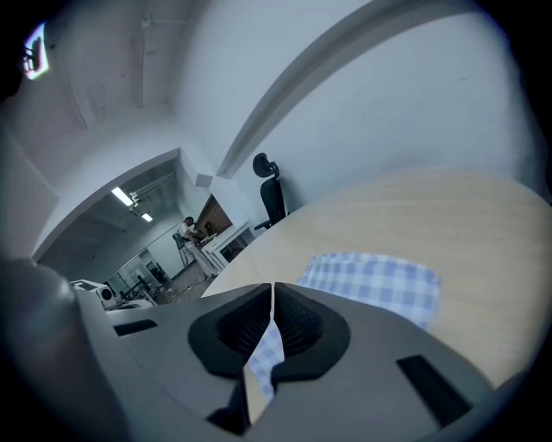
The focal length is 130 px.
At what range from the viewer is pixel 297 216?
26.15 inches

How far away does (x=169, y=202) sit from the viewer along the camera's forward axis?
15.589ft

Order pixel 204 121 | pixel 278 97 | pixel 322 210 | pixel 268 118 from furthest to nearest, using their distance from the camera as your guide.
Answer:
pixel 204 121, pixel 268 118, pixel 278 97, pixel 322 210

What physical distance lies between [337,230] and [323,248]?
7.6cm

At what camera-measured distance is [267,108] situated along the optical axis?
32.28 inches

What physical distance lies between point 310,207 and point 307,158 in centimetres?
48.4

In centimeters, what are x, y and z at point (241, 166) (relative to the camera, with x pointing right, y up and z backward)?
(-35.7, 60.3, -140.3)

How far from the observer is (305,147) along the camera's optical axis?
87.9cm

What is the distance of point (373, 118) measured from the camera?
0.520 m

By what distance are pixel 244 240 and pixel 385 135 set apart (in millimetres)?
2104

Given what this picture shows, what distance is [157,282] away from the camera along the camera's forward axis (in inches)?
161.59

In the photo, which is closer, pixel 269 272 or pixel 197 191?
pixel 269 272

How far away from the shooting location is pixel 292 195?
4.004ft

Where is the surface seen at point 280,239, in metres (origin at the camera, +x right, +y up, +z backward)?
(0.030, -0.082, -0.525)

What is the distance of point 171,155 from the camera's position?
58.62 inches

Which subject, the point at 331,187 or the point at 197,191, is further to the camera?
the point at 197,191

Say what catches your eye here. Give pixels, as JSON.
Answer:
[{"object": "cloth", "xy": [379, 280]}]

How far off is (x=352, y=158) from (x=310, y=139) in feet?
1.028
